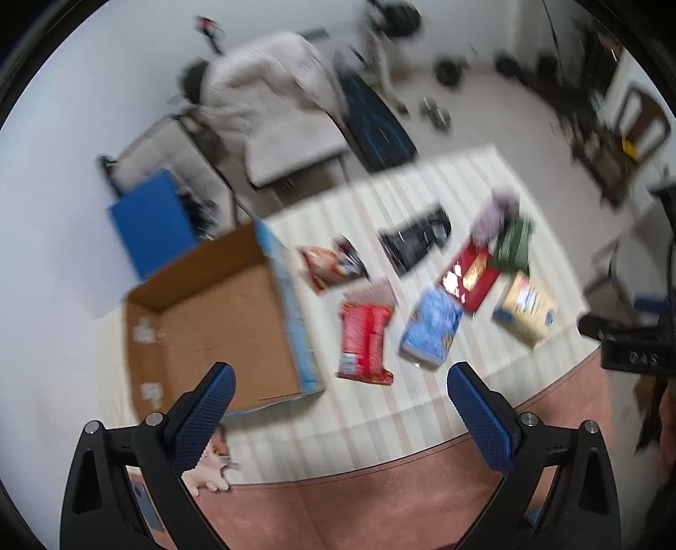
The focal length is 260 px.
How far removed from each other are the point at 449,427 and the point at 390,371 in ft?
0.440

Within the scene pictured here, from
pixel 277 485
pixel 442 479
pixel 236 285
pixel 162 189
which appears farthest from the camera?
pixel 162 189

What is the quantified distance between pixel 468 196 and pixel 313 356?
39.5 centimetres

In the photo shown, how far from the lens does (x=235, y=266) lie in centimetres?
43.9

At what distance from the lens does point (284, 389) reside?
38.2cm

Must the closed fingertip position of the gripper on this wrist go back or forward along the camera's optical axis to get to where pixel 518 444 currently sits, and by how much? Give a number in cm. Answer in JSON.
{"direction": "back", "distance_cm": 7.2}

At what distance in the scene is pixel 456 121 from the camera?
136.7cm

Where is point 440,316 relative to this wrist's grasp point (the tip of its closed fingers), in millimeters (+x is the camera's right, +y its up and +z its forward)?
(139, -5, 210)

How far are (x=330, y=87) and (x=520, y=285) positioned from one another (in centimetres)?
112.7

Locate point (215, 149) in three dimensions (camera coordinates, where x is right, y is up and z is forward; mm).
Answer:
(-880, 975, 1499)

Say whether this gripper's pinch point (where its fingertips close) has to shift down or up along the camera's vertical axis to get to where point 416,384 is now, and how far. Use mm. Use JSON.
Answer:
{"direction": "down", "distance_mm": 110}

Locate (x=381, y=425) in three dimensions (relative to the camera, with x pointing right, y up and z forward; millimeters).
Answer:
(62, -206, 348)

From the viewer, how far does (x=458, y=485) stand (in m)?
0.290

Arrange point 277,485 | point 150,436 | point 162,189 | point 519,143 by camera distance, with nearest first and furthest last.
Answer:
point 150,436, point 277,485, point 162,189, point 519,143

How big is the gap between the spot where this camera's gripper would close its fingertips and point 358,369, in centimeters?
24.0

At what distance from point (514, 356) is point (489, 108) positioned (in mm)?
1981

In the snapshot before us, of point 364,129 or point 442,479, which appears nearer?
point 442,479

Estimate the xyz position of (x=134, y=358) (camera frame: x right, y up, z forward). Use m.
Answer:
(-0.386, -0.134, 0.364)

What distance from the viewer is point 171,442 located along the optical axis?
0.200ft

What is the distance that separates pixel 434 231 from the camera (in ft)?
1.298

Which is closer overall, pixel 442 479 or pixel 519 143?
pixel 442 479

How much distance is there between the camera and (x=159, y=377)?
1.320ft

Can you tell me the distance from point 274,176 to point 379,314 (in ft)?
2.661

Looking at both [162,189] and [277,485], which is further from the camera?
[162,189]

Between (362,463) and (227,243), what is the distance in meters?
0.404

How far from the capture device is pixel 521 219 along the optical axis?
1.110 feet

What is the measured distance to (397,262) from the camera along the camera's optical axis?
405 millimetres
